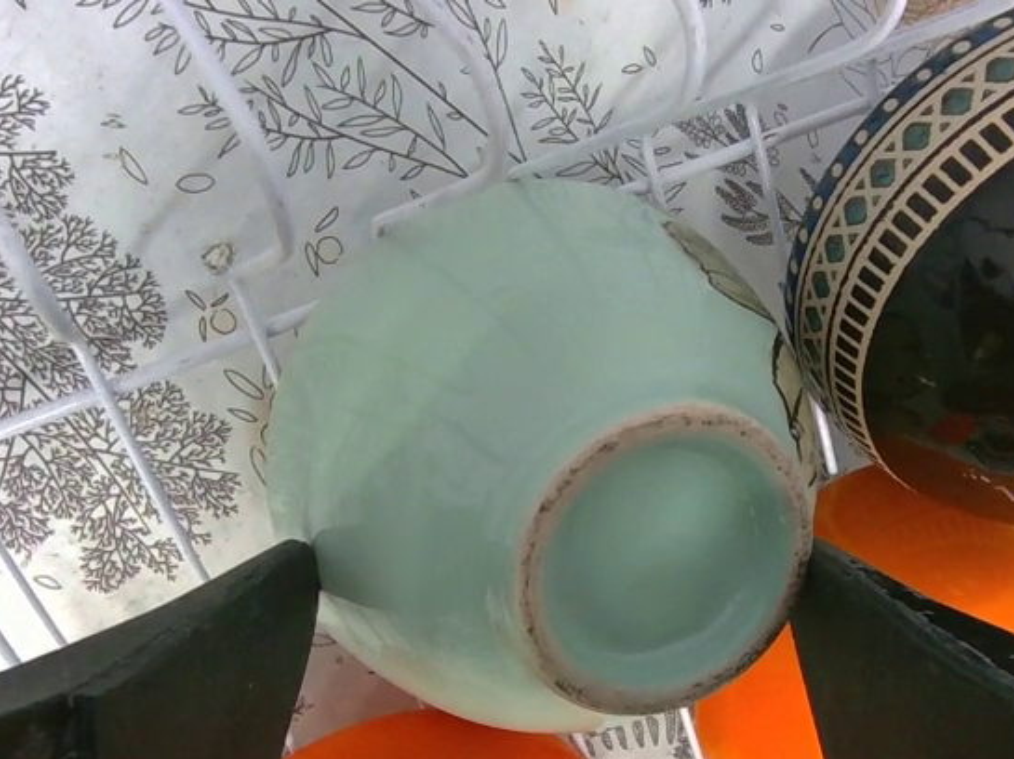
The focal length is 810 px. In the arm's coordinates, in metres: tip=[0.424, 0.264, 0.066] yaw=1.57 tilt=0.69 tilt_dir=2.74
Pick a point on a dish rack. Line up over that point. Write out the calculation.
Dish rack: at (884, 41)
Going straight down, the gripper lands at: (550, 554)
Offset right in the image: about 0.113 m
Offset up in the image: about 0.109 m
Image right, in the arm's axes = (cos(yaw), sin(yaw)) = (cos(1.57), sin(1.57)) = (0.001, 1.000)
Image up, in the arm's axes = (-sin(yaw), cos(yaw)) = (-1.000, 0.001)
Move = offset right * image right + offset up * image up = 0.113 * (0.001, 1.000) + 0.109 * (-1.000, 0.001) = (-0.109, 0.113) m
New position = tip + move = (0.424, 0.264) + (-0.109, 0.113) = (0.315, 0.377) m
Distance to move = sqrt((-0.109)^2 + 0.113^2) = 0.157 m
Lined up to begin with (within 0.02 m)? 0.157 >= 0.02, so no
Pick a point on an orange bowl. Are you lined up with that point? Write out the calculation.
Orange bowl: at (998, 572)
Going straight down, the gripper lands at: (550, 554)
Offset right in the image: about 0.110 m
Offset up in the image: about -0.018 m
Image right, in the arm's axes = (cos(yaw), sin(yaw)) = (cos(1.57), sin(1.57)) = (0.001, 1.000)
Image up, in the arm's axes = (-sin(yaw), cos(yaw)) = (-1.000, 0.001)
Move = offset right * image right + offset up * image up = 0.110 * (0.001, 1.000) + (-0.018) * (-1.000, 0.001) = (0.018, 0.110) m
New position = tip + move = (0.424, 0.264) + (0.018, 0.110) = (0.442, 0.374) m
Distance to move = sqrt(0.018^2 + 0.110^2) = 0.111 m
Lined up (within 0.02 m)? 0.111 >= 0.02, so no
